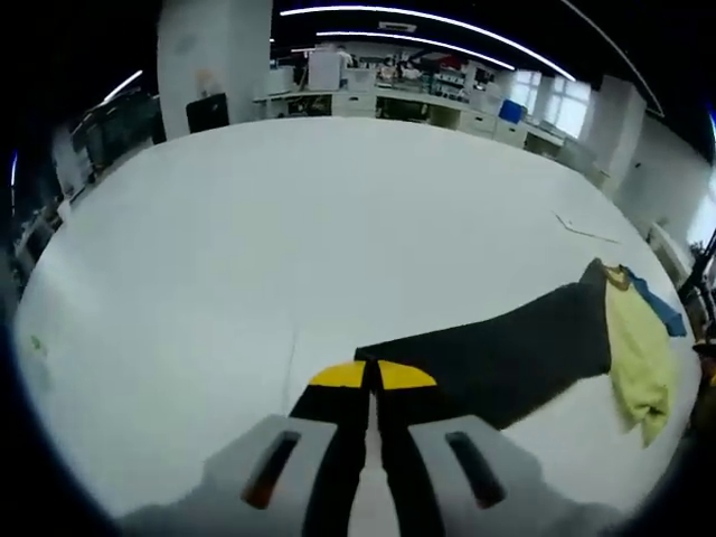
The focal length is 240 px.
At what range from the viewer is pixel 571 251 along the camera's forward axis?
0.29 metres

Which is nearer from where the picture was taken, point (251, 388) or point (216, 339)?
point (251, 388)

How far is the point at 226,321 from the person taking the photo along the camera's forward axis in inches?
7.12

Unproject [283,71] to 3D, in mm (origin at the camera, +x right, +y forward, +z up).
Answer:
(-774, 1512, 1740)

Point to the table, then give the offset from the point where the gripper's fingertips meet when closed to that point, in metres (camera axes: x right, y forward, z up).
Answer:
(280, 224), offset (-0.109, 0.157, 0.099)

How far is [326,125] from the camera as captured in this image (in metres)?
0.66

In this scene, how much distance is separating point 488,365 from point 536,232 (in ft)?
0.95

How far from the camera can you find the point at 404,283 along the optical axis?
228mm

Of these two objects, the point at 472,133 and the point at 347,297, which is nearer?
the point at 347,297

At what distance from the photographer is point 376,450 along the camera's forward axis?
12.0 cm

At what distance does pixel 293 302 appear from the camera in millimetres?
203

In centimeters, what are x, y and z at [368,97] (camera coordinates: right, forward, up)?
(-0.2, 170.7, 144.2)

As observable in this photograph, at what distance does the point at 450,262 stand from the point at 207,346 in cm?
25.9

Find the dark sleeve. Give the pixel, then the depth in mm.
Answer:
(503,352), 148 mm

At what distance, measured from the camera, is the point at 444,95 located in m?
4.48

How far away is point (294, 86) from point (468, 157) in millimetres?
2106

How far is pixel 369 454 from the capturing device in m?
0.12

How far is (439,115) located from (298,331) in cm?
290.7

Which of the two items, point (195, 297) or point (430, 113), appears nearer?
point (195, 297)
